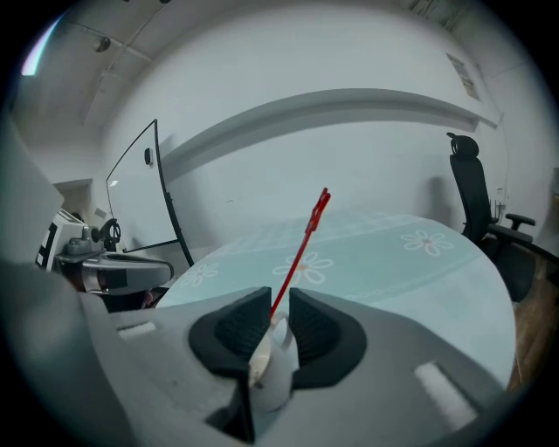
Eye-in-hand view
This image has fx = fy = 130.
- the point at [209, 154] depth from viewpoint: 0.892 m.
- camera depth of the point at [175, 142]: 0.745 m.
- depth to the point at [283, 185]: 0.883 m.
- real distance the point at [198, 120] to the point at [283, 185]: 0.757 m.
